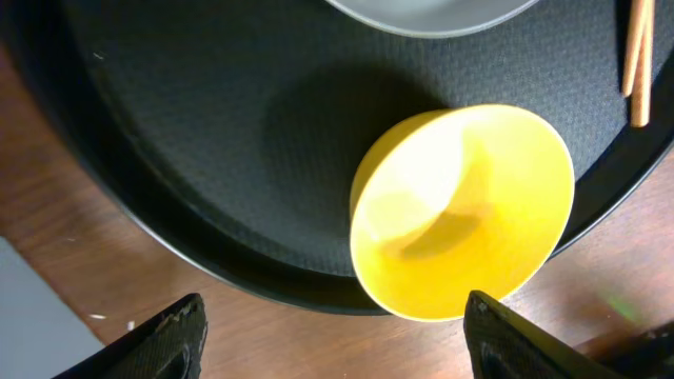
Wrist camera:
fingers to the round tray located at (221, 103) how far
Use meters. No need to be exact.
Approximately 0.12 m.
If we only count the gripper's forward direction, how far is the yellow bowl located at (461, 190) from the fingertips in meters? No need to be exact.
Approximately 0.12 m.
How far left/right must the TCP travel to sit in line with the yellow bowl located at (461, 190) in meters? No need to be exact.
Right 0.08 m.
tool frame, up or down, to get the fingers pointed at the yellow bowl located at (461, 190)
Down.
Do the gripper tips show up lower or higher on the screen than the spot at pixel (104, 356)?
Higher.
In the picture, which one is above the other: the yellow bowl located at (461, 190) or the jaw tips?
The yellow bowl located at (461, 190).
